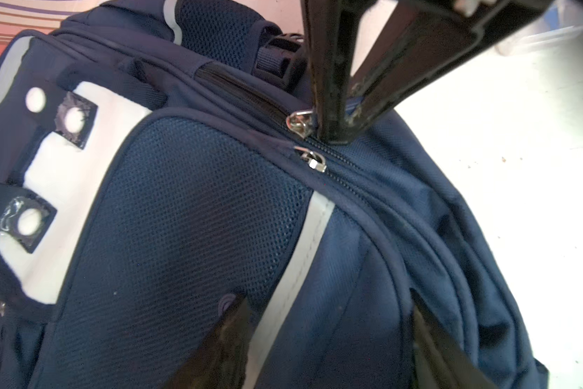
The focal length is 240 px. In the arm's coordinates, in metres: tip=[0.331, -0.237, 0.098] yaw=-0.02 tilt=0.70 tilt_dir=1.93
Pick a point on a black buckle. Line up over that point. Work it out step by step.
Black buckle: pixel (280, 66)
Where the gripper would land: (315, 308)
Error right in the image ≈ -0.026 m
Error up in the image ≈ 0.115 m
Image right, in the arm's axes = (cos(yaw), sin(yaw)) = (cos(-0.02), sin(-0.02)) = (1.000, -0.020)
Image up, in the arm's axes = (-sin(yaw), cos(yaw)) = (0.020, 1.000)
Move = error right × image right + error up × image up = -0.026 × (1.000, -0.020) + 0.115 × (0.020, 1.000) = (-0.024, 0.116) m
Target = tip + move = (0.331, -0.237) + (-0.024, 0.116) = (0.307, -0.121) m
Length of the move = √((-0.024)² + 0.116²) = 0.118 m
Already lined up (within 0.02 m)? 0.118 ≥ 0.02, so no
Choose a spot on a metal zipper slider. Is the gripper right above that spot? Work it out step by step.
Metal zipper slider: pixel (315, 161)
Where the gripper would land: (315, 308)
Error right in the image ≈ 0.001 m
Error up in the image ≈ 0.056 m
Image right, in the arm's axes = (cos(yaw), sin(yaw)) = (cos(-0.02), sin(-0.02)) = (1.000, -0.020)
Image up, in the arm's axes = (-sin(yaw), cos(yaw)) = (0.020, 1.000)
Move = error right × image right + error up × image up = 0.001 × (1.000, -0.020) + 0.056 × (0.020, 1.000) = (0.002, 0.056) m
Target = tip + move = (0.331, -0.237) + (0.002, 0.056) = (0.333, -0.181) m
Length of the move = √(0.002² + 0.056²) = 0.056 m
Lined up (within 0.02 m)? 0.056 ≥ 0.02, so no
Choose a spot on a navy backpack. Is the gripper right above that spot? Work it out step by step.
Navy backpack: pixel (198, 249)
Where the gripper would land: (315, 308)
Error right in the image ≈ -0.052 m
Error up in the image ≈ 0.021 m
Image right, in the arm's axes = (cos(yaw), sin(yaw)) = (cos(-0.02), sin(-0.02)) = (1.000, -0.020)
Image up, in the arm's axes = (-sin(yaw), cos(yaw)) = (0.020, 1.000)
Move = error right × image right + error up × image up = -0.052 × (1.000, -0.020) + 0.021 × (0.020, 1.000) = (-0.052, 0.022) m
Target = tip + move = (0.331, -0.237) + (-0.052, 0.022) = (0.279, -0.215) m
Length of the move = √((-0.052)² + 0.022²) = 0.056 m
Lined up (within 0.02 m)? 0.056 ≥ 0.02, so no
